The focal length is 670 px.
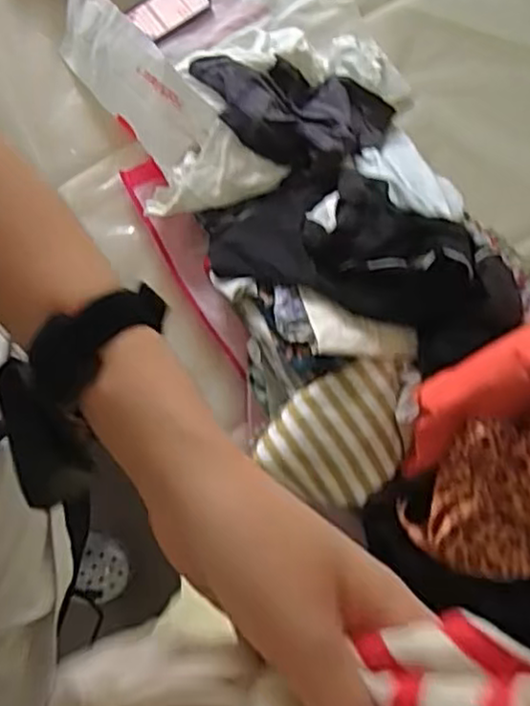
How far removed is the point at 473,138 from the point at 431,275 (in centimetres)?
38.7

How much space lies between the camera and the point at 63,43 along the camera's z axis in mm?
936

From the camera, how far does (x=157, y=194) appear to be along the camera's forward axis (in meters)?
0.92

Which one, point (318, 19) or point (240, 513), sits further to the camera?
point (318, 19)

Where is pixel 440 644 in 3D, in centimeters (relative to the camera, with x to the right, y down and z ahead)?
(5.3, 8.6, 26.8)

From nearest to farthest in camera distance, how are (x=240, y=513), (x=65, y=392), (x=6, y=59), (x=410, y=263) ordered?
1. (x=240, y=513)
2. (x=65, y=392)
3. (x=410, y=263)
4. (x=6, y=59)

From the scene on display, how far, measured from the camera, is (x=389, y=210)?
836 mm

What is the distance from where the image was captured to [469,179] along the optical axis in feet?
3.53

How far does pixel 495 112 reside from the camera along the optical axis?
1078mm

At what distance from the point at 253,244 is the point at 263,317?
9.3cm

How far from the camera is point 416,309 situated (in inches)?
32.95

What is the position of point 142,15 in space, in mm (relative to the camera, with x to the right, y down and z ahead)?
(-198, -554, 990)

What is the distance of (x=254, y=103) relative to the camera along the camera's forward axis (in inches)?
34.90

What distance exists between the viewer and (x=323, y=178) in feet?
2.96

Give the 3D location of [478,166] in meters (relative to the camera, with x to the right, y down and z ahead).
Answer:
(0.332, -0.301, 1.075)

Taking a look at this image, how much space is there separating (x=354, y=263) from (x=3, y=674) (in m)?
0.55

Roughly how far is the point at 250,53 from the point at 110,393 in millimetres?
821

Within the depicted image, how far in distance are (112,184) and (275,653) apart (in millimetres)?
827

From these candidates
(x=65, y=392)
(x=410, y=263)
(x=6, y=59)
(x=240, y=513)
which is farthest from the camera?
(x=6, y=59)

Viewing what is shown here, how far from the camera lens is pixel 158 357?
0.29 meters

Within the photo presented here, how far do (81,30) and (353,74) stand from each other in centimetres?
43.3
